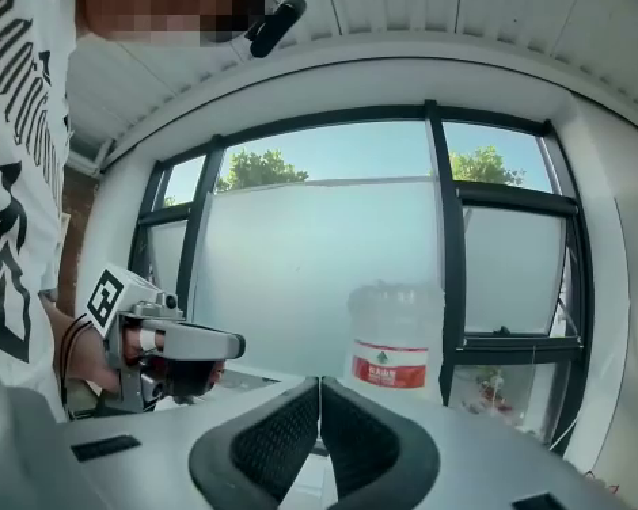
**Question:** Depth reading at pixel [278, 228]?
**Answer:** 128.2 cm

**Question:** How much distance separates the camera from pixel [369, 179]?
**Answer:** 119.2 cm

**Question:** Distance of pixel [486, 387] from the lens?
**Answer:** 94.2 cm

